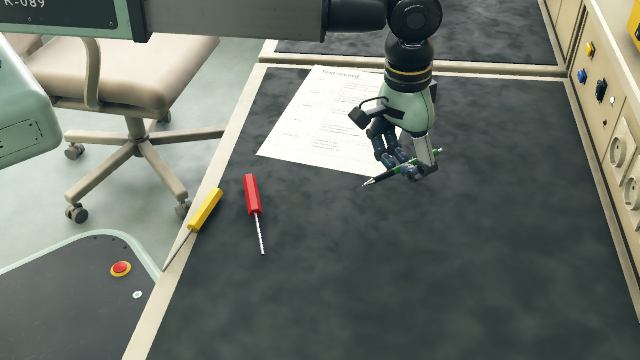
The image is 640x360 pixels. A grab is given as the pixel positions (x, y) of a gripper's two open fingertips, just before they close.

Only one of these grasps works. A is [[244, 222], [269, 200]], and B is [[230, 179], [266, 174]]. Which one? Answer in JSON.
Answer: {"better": "A", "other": "slips"}

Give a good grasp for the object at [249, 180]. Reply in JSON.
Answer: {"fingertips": [[234, 209], [273, 203]]}

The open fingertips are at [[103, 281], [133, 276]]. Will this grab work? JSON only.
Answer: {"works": false, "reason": "misses"}

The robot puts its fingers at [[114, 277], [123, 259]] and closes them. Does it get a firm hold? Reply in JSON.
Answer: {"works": true}

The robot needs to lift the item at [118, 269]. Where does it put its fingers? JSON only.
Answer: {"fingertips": [[116, 280], [124, 256]]}

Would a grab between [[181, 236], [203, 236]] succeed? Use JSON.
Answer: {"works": true}

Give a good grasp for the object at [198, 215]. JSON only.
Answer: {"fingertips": [[180, 226], [206, 234]]}

